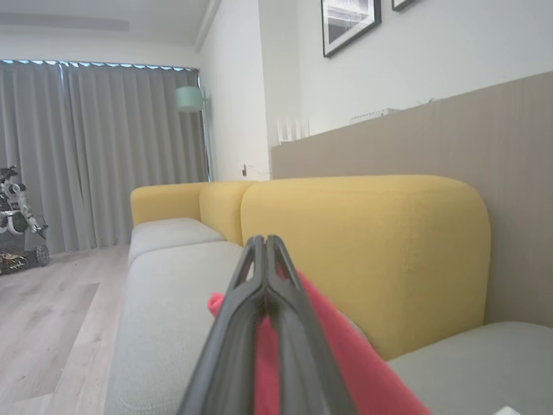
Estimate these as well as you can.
more distant: the spot at pixel column 44, row 324 or the spot at pixel column 86, row 173 = the spot at pixel column 86, row 173
sensor-to-spot at pixel column 213, row 139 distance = 3.27 m
nearest to cam (the spot at pixel column 329, row 193|the spot at pixel column 64, row 343) = the spot at pixel column 329, row 193
depth of the spot at pixel column 172, row 121 = 3.54 m
camera depth of the spot at pixel column 40, row 91 = 2.91 m
